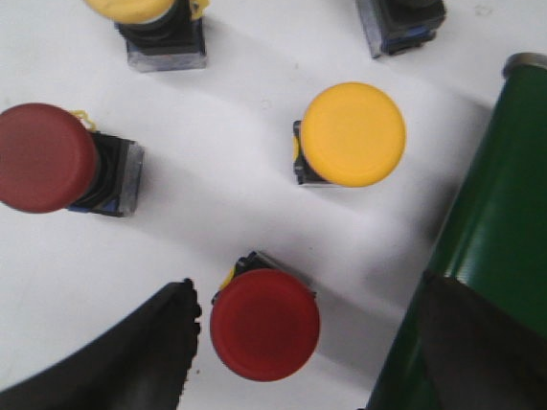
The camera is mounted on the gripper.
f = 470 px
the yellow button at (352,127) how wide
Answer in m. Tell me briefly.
About 0.04 meters.
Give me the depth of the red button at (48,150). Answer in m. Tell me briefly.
It's roughly 0.16 meters from the lens.
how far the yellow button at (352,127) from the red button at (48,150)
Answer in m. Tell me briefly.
0.10 meters
